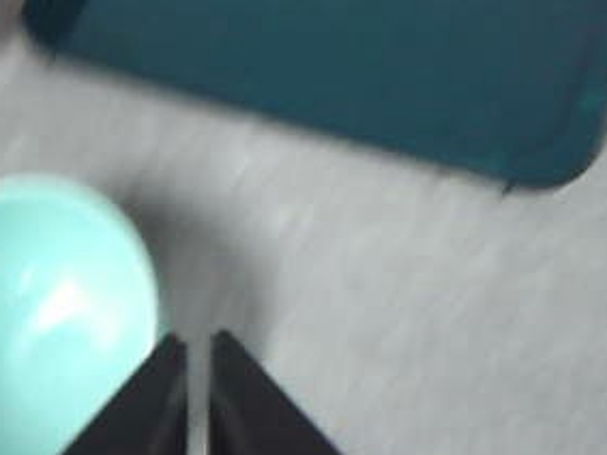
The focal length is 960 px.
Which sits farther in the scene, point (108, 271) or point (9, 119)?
point (9, 119)

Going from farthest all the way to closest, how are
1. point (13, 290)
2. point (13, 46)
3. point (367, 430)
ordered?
point (13, 46)
point (13, 290)
point (367, 430)

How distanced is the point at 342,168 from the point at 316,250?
3.5 centimetres

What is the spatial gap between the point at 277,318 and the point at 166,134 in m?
0.099

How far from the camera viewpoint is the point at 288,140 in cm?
39.8

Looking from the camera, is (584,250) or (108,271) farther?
(108,271)

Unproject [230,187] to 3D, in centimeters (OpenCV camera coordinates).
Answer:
(-3.0, -1.6, 39.6)

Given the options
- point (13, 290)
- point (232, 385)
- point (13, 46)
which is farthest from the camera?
point (13, 46)

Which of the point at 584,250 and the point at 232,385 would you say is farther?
the point at 584,250

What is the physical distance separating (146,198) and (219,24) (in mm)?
86

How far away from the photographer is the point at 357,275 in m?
0.371

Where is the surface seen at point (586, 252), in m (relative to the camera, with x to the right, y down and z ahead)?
(0.098, 0.008, 0.356)

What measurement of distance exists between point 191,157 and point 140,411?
0.312 metres

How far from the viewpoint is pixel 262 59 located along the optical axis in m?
0.412

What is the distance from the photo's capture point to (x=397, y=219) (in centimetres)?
37.5

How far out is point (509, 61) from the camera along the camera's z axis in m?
0.385

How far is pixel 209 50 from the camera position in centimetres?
42.0

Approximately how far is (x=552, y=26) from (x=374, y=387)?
0.157 metres

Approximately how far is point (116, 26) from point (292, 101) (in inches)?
3.91

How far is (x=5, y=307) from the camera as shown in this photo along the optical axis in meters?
0.380

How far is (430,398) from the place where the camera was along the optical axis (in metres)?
0.349

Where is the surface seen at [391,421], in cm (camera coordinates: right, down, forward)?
(3.0, 6.6, 34.9)

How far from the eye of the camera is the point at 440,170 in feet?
1.241
